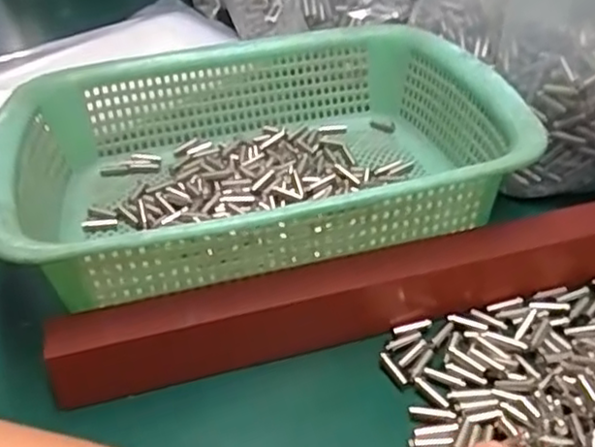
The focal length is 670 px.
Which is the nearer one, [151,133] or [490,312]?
[490,312]

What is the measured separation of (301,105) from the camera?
511 mm

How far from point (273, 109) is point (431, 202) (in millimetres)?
200

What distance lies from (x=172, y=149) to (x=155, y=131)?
0.018 m

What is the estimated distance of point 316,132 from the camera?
0.501 meters

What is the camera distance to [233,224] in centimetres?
31.0

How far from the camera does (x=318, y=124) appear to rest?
20.25 inches

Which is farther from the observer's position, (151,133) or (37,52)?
(37,52)

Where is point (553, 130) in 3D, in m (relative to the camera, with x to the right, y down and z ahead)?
(0.156, -0.056, 0.397)

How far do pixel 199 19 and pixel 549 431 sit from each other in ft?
1.808

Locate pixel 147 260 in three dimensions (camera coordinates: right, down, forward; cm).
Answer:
(-7.1, 1.7, 32.4)

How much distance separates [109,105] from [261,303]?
22.5 cm

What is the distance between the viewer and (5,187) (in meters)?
0.347

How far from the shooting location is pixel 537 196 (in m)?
0.434

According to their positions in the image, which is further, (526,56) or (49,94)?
(49,94)

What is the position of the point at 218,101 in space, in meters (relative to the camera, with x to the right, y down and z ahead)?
(-0.058, -0.090, 0.490)

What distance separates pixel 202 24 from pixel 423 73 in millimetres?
303

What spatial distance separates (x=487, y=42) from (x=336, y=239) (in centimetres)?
21.3

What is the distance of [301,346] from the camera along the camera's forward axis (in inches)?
13.81

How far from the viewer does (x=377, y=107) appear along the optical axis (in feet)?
1.698

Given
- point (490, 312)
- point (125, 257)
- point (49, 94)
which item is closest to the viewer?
point (125, 257)

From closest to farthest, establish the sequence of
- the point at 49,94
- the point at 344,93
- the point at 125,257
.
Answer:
1. the point at 125,257
2. the point at 49,94
3. the point at 344,93

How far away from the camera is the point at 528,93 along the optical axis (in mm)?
402
